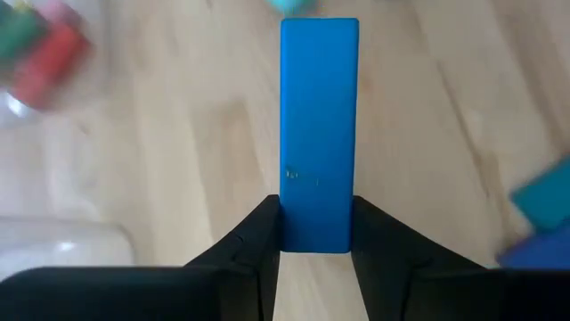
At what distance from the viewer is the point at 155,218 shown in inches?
8.80

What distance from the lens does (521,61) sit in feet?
0.622

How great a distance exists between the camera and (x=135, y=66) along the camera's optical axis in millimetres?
251

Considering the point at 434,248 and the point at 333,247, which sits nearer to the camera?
the point at 434,248

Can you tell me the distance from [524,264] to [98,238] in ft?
0.958

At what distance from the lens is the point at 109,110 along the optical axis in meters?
0.249

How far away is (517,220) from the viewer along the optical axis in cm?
17.5

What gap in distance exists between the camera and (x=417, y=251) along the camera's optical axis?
0.065 meters

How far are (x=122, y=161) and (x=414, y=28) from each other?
0.250 meters

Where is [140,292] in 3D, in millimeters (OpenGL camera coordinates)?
(-18, -16, -36)

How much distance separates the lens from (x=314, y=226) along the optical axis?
0.095m

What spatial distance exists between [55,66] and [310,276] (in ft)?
0.895

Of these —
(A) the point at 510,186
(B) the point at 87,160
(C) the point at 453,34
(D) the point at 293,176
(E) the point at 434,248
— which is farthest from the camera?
(B) the point at 87,160

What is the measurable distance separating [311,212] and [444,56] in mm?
173

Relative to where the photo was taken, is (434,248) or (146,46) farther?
(146,46)

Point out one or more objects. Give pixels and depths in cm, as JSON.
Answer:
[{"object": "blue bar block", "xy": [318, 116], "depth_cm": 9.0}]

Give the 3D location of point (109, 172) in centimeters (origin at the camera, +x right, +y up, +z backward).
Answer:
(-14.8, -0.7, -23.9)

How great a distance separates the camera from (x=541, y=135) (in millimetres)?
180
